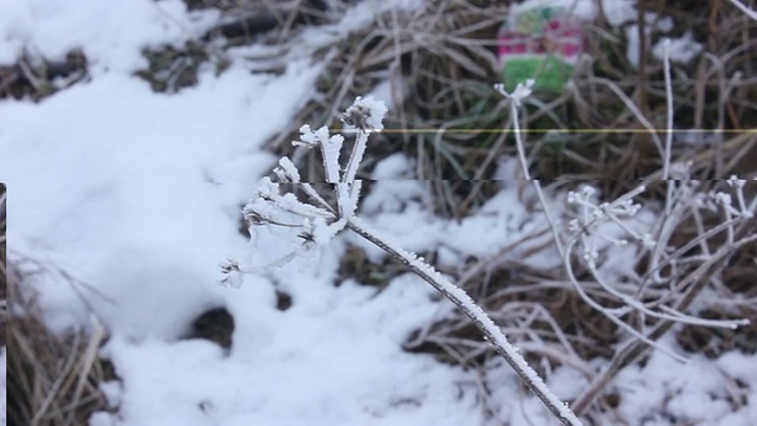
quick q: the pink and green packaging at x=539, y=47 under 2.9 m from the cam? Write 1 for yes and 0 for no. 1
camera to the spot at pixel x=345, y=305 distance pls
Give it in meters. 1.773 m
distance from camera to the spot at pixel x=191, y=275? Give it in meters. 1.780 m
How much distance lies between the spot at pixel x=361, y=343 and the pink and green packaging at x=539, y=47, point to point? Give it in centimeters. 48.1 cm
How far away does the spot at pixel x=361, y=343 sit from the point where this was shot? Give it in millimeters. 1765 mm
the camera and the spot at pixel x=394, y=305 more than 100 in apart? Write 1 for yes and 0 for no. 0
